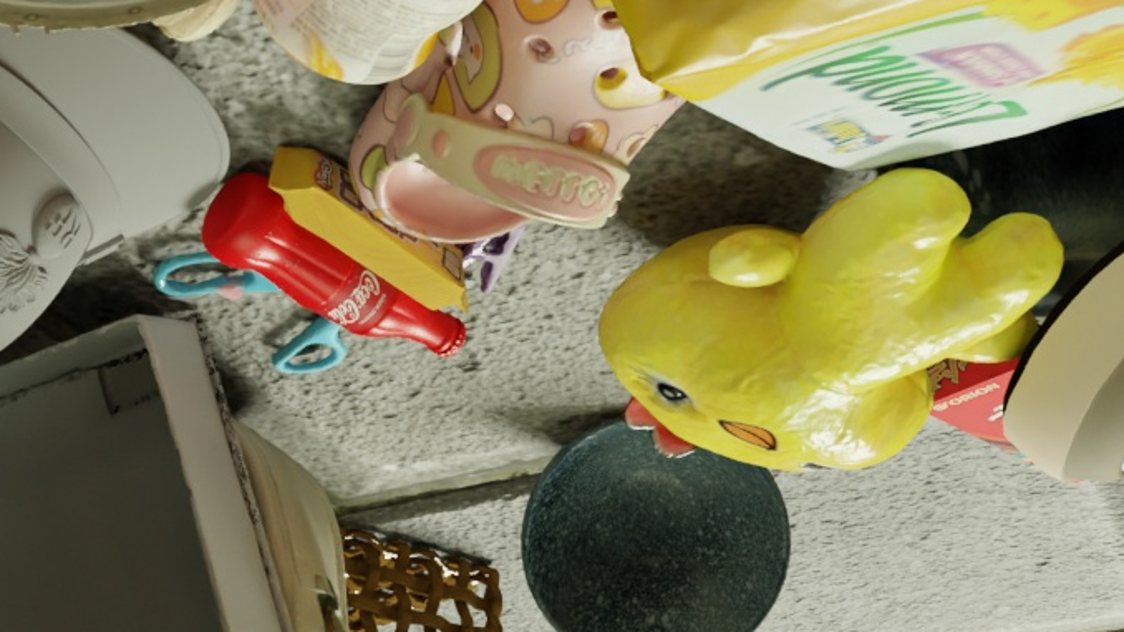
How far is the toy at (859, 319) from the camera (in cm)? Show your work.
Edge pixels: (622, 387), (1061, 246)
Physical span ≈ 17.4 cm
Span in the image = √((1061 - 622)² + (387 - 246)²) = 461 px
Focal length ≈ 1520 px
Distance from the camera = focal length · physical span / span in the image = 1520 · 17.4 / 461 = 57.4 cm
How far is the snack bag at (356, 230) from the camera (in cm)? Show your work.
Edge pixels: (271, 162), (465, 290)
Physical span ≈ 8.9 cm
Span in the image = √((465 - 271)² + (290 - 162)²) = 232 px
Distance from the camera = focal length · physical span / span in the image = 1520 · 8.9 / 232 = 58.3 cm
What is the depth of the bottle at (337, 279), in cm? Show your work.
Edge pixels: (223, 184), (453, 354)
Physical span ≈ 11.3 cm
Span in the image = √((453 - 223)² + (354 - 184)²) = 286 px
Distance from the camera = focal length · physical span / span in the image = 1520 · 11.3 / 286 = 60.1 cm
